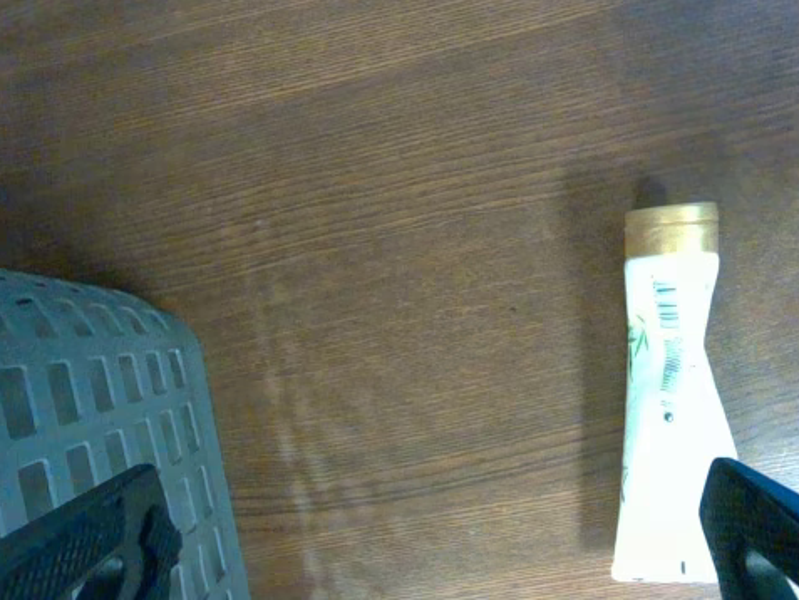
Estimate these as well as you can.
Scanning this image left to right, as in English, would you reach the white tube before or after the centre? after
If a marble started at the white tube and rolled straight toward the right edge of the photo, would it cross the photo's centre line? no
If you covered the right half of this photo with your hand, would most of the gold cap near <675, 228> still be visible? no
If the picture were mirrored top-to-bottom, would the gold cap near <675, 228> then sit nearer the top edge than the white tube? no
